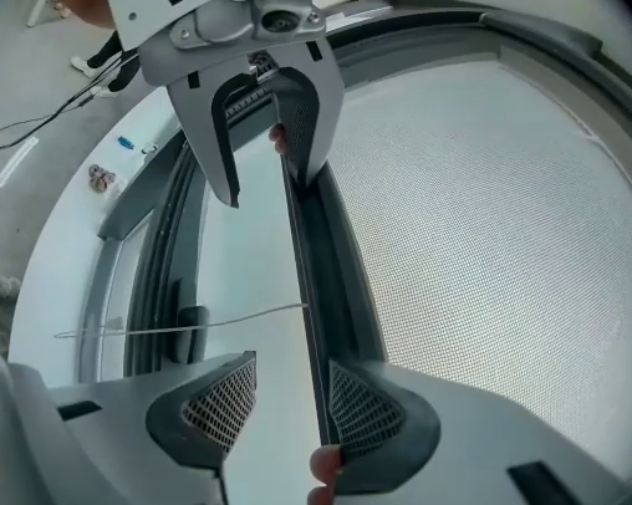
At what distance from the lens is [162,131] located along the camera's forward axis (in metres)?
0.674

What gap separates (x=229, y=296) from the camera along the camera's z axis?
0.759 ft

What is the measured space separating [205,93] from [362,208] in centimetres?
18.5

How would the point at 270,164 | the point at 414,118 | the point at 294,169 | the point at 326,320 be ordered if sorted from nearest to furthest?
the point at 326,320 → the point at 294,169 → the point at 414,118 → the point at 270,164

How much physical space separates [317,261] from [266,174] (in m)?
0.248

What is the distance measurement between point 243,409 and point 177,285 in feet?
0.727

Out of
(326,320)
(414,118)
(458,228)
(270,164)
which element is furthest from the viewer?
(270,164)

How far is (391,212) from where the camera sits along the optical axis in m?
0.204

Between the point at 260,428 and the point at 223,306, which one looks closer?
the point at 260,428

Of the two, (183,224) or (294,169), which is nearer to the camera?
(294,169)

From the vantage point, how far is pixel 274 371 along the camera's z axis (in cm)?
17.5

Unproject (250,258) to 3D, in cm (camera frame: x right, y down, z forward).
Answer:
(-8.9, 0.7, 24.5)

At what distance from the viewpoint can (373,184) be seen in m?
0.225

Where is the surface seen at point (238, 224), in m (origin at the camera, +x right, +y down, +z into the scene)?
(-0.123, -0.046, 0.281)

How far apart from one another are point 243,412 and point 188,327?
164 millimetres

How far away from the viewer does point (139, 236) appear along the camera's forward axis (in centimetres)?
50.7

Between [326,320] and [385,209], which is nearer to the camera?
[326,320]

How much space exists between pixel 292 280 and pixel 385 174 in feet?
0.567

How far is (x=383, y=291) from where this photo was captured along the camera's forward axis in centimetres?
17.5

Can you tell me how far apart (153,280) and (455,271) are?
36.3 cm

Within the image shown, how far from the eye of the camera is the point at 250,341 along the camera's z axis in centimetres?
19.6

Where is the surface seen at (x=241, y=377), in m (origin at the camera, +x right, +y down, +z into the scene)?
(-0.039, 0.068, 0.085)

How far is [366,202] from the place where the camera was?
219 mm
